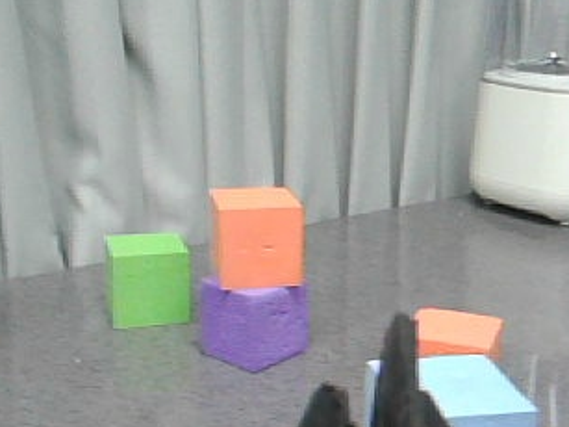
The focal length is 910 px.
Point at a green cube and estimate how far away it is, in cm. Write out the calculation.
Position in the image: (147, 264)
Endpoints: (147, 235), (150, 326)
Apparent size = sqrt((150 - 147)**2 + (326 - 235)**2) = 91 px
Physical size ~ 7.5 cm
Distance from the camera = focal length * physical size / apparent size = 910 * 7.5 / 91 = 75.0 cm
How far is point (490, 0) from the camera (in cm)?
116.9
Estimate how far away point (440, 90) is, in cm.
116.5
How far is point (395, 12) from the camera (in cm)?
108.7
